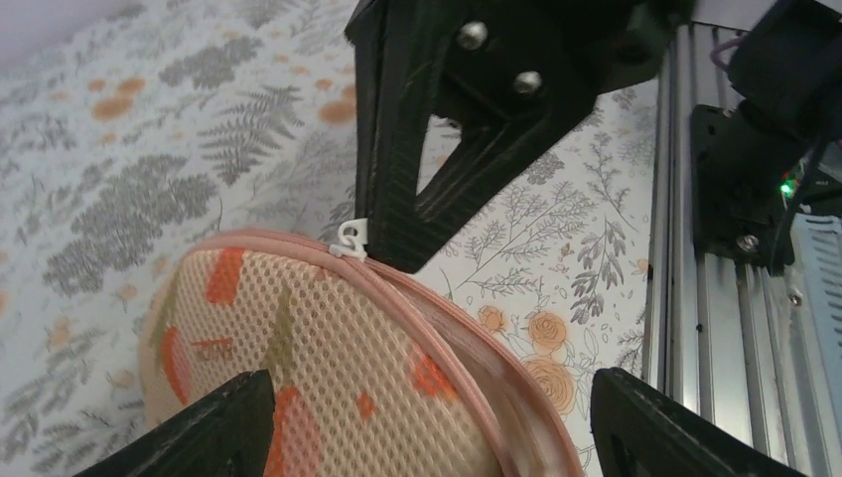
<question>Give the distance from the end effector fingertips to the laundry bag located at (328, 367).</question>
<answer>That's about 0.031 meters.</answer>
